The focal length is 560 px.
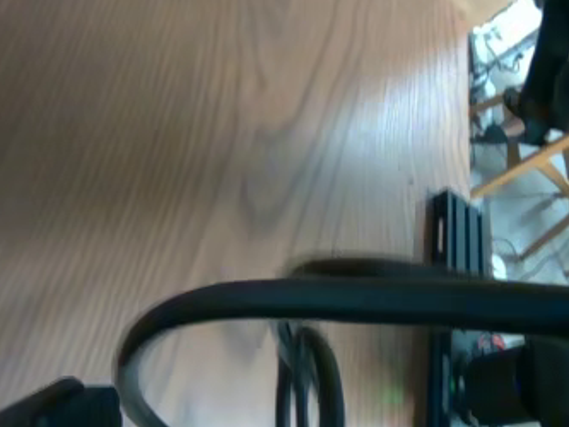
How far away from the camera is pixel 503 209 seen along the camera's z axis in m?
2.056

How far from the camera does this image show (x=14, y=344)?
299 mm

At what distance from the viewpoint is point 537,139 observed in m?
1.805

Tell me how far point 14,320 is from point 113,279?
56mm

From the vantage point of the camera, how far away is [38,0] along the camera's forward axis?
0.385 meters

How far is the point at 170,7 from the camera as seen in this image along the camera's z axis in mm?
449

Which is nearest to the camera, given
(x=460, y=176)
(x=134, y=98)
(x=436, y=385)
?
(x=134, y=98)

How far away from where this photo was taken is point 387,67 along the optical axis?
59.9 centimetres

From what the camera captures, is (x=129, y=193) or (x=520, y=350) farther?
(x=520, y=350)

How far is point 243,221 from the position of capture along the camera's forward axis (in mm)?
410

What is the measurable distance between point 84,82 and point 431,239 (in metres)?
0.330

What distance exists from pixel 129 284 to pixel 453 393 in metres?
0.261

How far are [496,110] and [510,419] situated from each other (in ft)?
5.866

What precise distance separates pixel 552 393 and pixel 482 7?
582mm

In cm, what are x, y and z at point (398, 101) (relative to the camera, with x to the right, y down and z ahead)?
(12.4, -12.0, 58.8)

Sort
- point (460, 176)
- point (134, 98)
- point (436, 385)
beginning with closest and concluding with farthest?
1. point (134, 98)
2. point (436, 385)
3. point (460, 176)

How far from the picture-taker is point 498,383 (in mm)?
408

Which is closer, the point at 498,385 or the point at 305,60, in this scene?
the point at 498,385

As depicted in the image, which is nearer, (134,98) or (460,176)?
(134,98)

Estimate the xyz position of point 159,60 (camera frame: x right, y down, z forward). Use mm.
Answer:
(-89, -112, 422)

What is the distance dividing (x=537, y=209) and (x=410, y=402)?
2.015 metres

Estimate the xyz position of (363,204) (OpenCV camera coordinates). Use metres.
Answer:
(0.071, -0.008, 0.492)

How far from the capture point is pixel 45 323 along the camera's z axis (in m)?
0.311
